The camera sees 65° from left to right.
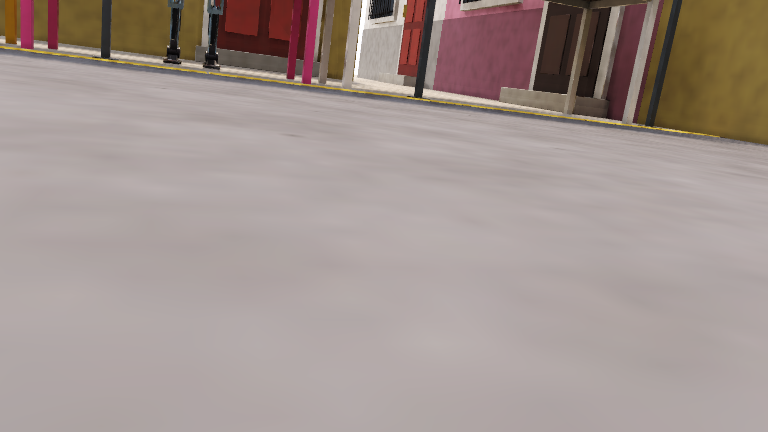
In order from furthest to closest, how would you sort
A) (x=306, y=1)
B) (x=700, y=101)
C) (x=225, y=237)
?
(x=306, y=1) → (x=700, y=101) → (x=225, y=237)

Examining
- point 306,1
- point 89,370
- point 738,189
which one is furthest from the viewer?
point 306,1

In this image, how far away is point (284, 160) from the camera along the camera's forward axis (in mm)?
588

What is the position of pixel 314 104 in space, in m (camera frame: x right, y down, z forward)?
(-0.175, -0.281, 1.524)

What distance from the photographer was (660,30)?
13.726 feet

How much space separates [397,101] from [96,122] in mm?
1844

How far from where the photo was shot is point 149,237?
0.298 meters

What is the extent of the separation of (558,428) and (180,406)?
0.106 m

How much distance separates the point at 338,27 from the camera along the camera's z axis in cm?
599.8

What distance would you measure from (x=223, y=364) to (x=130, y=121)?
0.615 metres

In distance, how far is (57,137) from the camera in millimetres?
545

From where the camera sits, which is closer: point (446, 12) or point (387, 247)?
point (387, 247)

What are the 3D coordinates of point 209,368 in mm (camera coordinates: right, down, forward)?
(-53, 46, 182)

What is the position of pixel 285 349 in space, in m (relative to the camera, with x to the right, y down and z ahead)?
(-0.033, 0.044, 0.201)

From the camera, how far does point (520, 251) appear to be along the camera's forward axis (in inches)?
14.43

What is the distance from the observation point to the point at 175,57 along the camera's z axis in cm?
361.7

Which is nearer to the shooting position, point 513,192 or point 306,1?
point 513,192

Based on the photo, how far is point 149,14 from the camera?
5.478 meters

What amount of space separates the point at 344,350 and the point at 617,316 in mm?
139

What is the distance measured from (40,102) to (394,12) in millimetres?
9387

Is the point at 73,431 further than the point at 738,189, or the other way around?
the point at 738,189

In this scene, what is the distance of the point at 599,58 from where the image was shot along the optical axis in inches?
185.09

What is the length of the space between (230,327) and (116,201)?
7.26 inches
